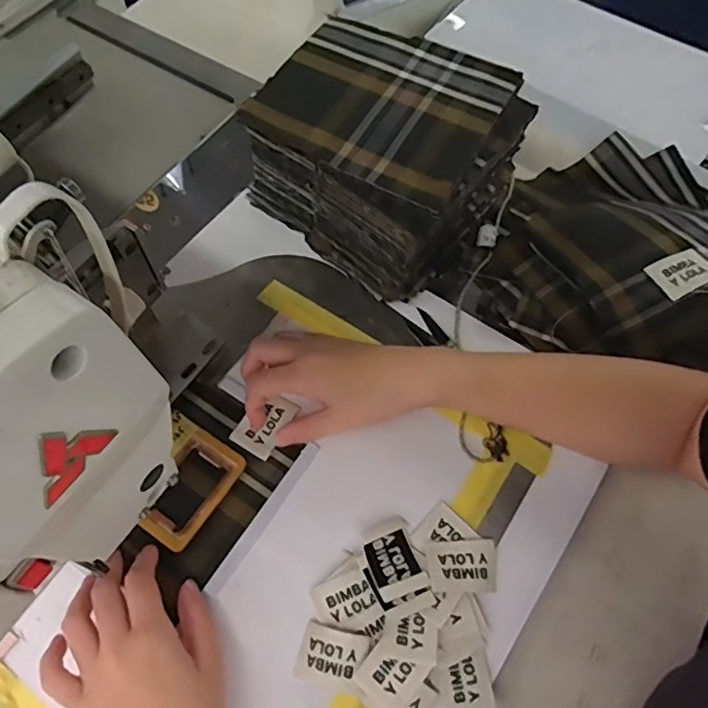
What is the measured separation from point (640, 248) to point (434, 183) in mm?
205

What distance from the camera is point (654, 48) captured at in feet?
2.060

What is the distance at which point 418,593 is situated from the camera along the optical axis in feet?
1.235

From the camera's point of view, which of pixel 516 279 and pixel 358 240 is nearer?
pixel 358 240

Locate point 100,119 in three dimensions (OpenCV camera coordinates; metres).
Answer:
(-0.270, -0.249, 0.598)

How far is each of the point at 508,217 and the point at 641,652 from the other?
1.176ft

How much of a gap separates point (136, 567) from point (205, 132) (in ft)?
1.416

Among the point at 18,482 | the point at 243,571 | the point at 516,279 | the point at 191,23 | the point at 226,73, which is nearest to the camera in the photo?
the point at 18,482

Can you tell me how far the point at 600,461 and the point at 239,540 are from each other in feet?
0.878

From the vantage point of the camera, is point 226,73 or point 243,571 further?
point 226,73

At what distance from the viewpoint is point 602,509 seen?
436mm

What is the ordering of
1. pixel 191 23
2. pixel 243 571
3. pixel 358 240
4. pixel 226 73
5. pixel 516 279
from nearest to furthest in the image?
pixel 243 571, pixel 358 240, pixel 516 279, pixel 226 73, pixel 191 23

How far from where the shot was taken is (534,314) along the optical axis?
0.482 m

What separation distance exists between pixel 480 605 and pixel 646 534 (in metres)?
0.145

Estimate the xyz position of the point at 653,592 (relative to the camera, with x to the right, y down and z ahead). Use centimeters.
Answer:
(21.5, 17.2, 42.1)

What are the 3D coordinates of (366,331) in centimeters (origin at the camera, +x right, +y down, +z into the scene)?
(1.0, -1.8, 47.8)

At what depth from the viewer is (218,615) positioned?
14.81 inches

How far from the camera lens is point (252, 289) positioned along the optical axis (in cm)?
49.1

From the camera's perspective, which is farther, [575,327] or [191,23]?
[191,23]

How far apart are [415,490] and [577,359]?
0.491 ft

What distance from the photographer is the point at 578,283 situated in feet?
1.564

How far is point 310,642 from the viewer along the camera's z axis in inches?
14.42

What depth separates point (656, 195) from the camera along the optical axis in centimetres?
57.3
